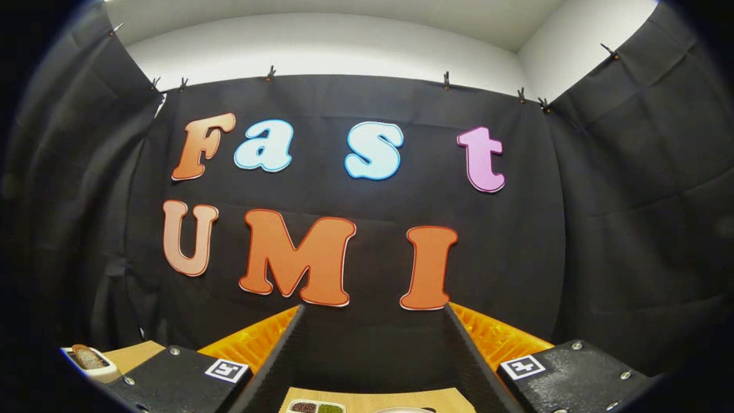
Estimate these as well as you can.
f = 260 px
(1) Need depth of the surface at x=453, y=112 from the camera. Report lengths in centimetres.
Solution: approximately 105.0 centimetres
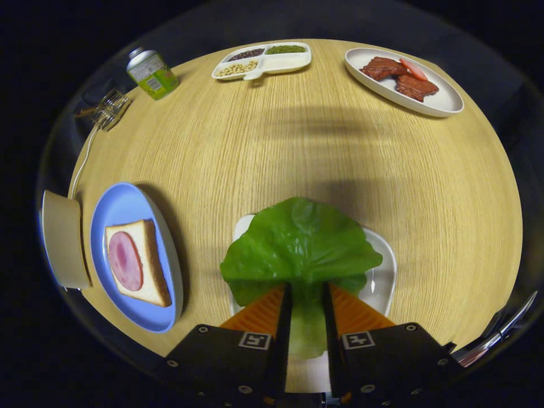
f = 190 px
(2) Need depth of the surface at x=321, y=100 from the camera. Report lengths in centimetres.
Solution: approximately 18.3 centimetres
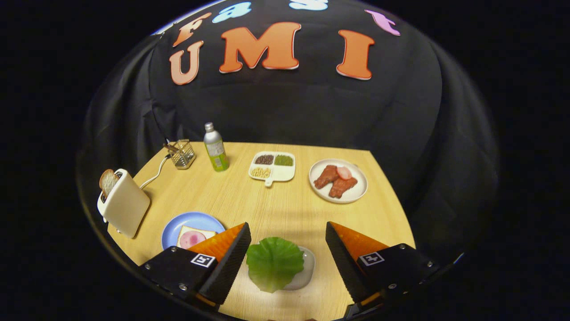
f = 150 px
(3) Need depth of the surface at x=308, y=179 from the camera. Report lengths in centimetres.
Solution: approximately 48.9 centimetres
